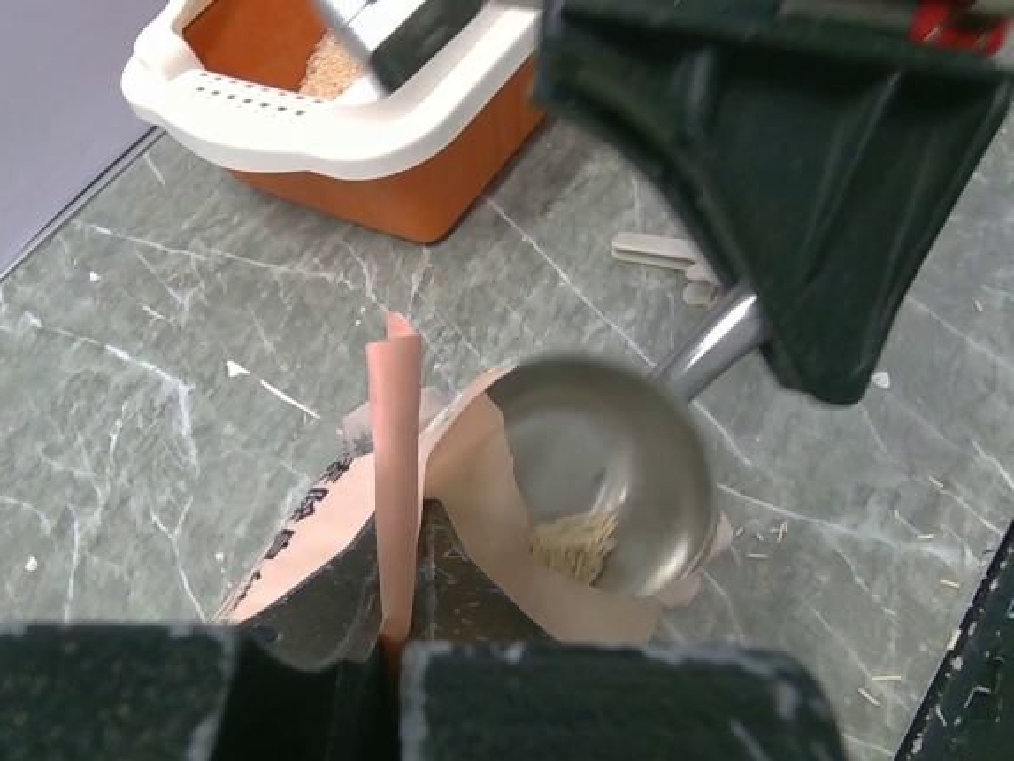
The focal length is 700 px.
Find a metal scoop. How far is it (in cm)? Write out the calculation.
Pixel: (602, 434)
Endpoints: (628, 367), (698, 566)
Apparent size = √((698 − 628)² + (566 − 367)²) = 211 px
True size ≈ 5.9 cm
Depth = focal length × true size / apparent size = 700 × 5.9 / 211 = 19.6 cm
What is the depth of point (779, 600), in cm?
31.0
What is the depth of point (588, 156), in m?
0.49
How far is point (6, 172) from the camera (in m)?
0.61
